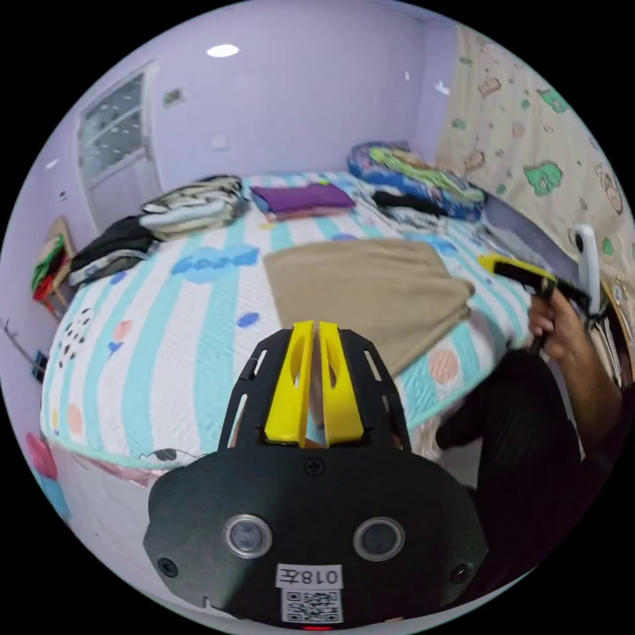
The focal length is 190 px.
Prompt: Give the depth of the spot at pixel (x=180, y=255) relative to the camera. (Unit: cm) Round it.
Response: Around 46 centimeters.

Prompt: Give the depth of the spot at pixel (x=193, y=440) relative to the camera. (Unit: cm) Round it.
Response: Around 19 centimeters.

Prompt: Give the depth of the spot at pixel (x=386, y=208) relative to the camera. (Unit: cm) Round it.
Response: Around 64 centimeters.

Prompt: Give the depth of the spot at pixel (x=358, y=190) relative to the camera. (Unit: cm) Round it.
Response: Around 79 centimeters.

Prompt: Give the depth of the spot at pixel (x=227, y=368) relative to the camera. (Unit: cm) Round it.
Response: Around 25 centimeters.

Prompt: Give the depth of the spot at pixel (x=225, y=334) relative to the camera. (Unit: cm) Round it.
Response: Around 29 centimeters.

